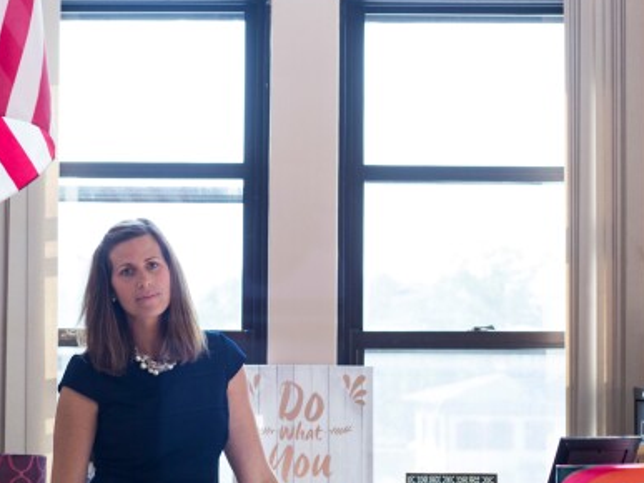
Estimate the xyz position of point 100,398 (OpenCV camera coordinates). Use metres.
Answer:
(-0.51, 0.36, 3.38)

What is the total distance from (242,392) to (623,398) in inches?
66.3

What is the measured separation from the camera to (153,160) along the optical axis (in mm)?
5040

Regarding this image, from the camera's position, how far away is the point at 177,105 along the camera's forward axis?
16.6ft

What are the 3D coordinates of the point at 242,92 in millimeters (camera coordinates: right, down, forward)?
(-274, -511, 5080)

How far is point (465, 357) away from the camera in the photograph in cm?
505

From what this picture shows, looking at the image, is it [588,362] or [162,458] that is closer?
[162,458]

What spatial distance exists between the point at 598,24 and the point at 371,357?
1319mm

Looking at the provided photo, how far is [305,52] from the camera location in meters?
4.97

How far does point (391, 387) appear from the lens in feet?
16.5

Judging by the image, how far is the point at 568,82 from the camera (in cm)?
488

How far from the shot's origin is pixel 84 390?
338 cm

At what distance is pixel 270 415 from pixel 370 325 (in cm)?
49

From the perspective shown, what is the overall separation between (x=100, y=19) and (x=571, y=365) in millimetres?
1960

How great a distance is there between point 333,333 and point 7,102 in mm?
2141

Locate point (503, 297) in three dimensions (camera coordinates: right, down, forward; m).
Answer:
(0.61, 0.19, 5.08)

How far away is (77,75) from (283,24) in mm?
734

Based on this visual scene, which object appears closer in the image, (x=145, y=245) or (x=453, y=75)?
(x=145, y=245)

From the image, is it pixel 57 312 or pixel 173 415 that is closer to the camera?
pixel 173 415

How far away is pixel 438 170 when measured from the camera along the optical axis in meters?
5.07

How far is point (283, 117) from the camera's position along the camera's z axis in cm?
495
